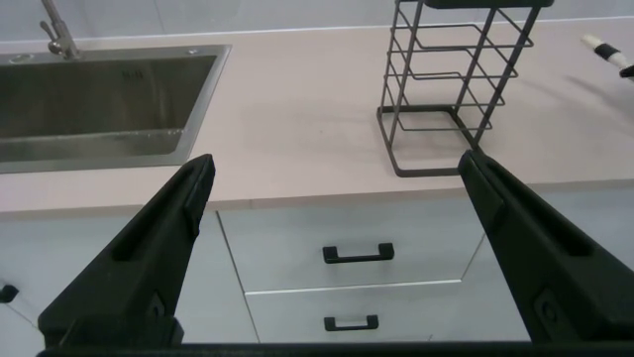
What depth would a depth sensor at the camera report for the point at [251, 30]?
80.5 centimeters

Does the point at [592, 143] appear closer to the camera than the point at [88, 191] in this picture?
no

Find the distance between the point at [416, 267] and the camera.
49.4 centimeters

Quick check: how far is the point at [88, 191] from the point at [82, 167]?
5.8 centimeters

How far apart are the point at [592, 143] and the point at [416, 267] in real space, point to point?
29.5 centimeters

is the point at [389, 169] closer than 27 centimeters to the camera
no

